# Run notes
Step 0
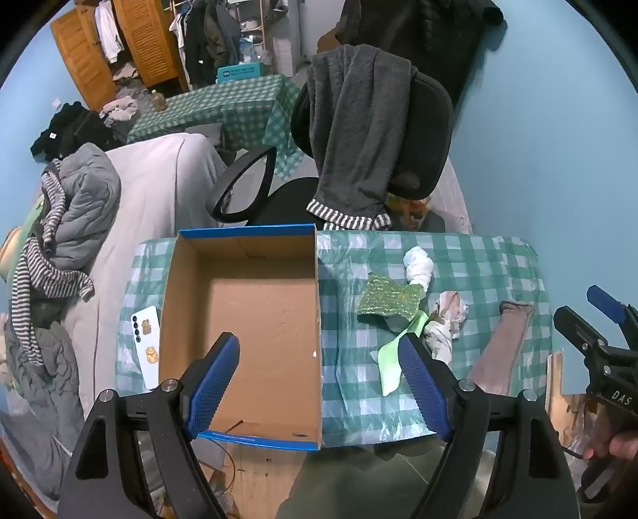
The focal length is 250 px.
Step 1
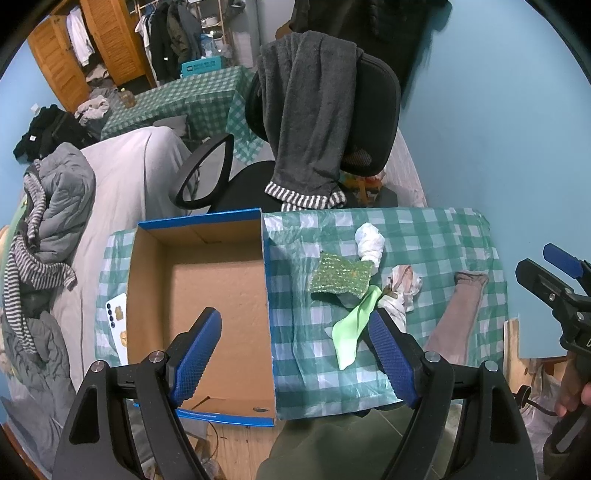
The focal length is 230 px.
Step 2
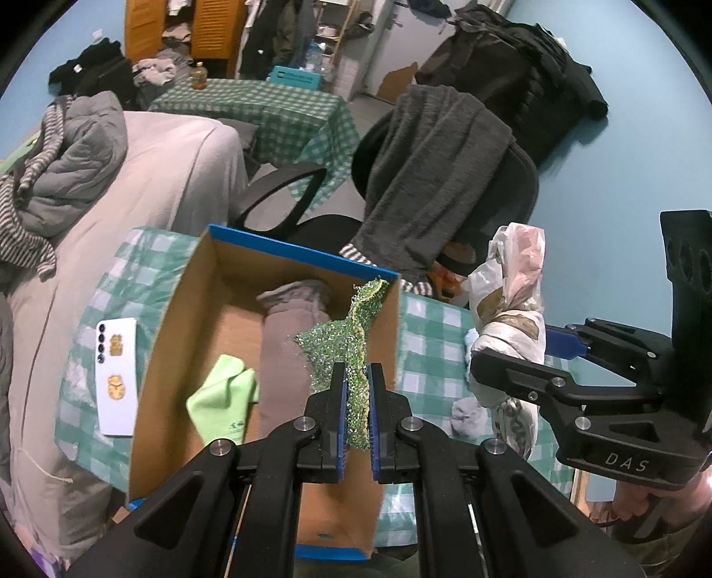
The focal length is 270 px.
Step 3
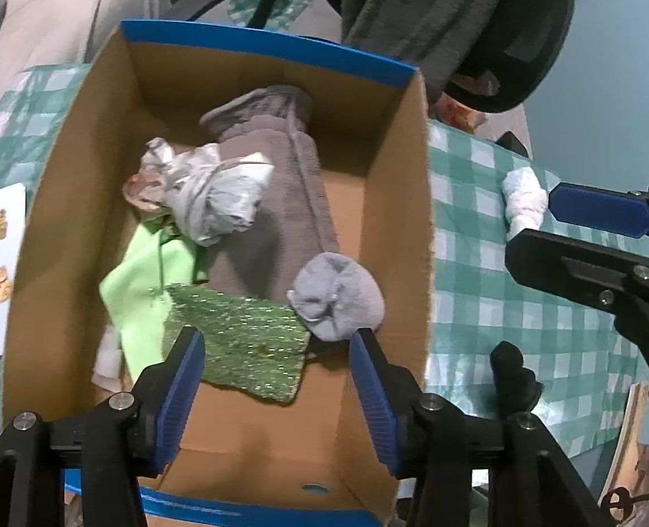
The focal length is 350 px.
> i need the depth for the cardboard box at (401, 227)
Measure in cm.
22.8 centimetres
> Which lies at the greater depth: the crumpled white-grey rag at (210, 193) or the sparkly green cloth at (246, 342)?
The sparkly green cloth
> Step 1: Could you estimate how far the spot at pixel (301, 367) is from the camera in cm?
34.4 centimetres
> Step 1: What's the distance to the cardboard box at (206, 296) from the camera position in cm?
38.8 centimetres
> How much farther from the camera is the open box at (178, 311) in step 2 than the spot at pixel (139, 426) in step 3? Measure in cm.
17.2 centimetres
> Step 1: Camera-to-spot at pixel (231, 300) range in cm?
38.5 centimetres
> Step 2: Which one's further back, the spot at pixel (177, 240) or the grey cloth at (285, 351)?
The spot at pixel (177, 240)
